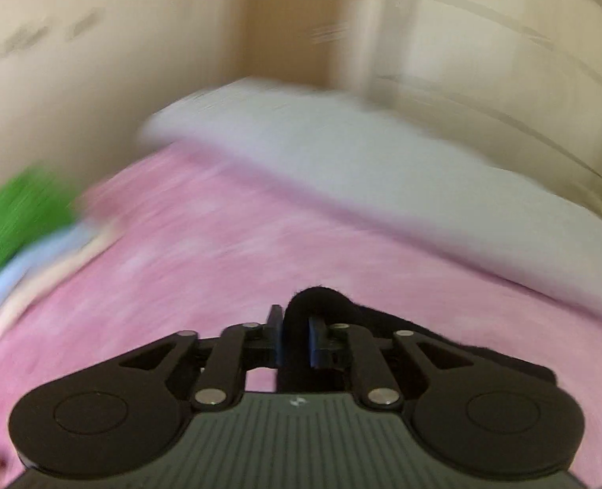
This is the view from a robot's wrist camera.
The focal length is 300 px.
Tell me the distance from the camera to the pink blanket near (208,265). -> 19.7 inches
Report the point-to-point distance between pixel (130,205) and pixel (273,38). -> 67.0 inches
If you measured straight from pixel (385,171) to pixel (246,159) with a ruler, what would you get? -> 13.3 inches
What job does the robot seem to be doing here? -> Handling cloth or laundry on a bed
So how far is the pink blanket near (208,265) from pixel (67,220)? -> 10.7 inches
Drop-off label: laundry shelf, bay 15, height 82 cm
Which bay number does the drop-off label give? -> The label gives bay 15.
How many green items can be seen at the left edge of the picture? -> One
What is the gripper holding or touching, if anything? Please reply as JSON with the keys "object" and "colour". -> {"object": "piece of fabric", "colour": "black"}
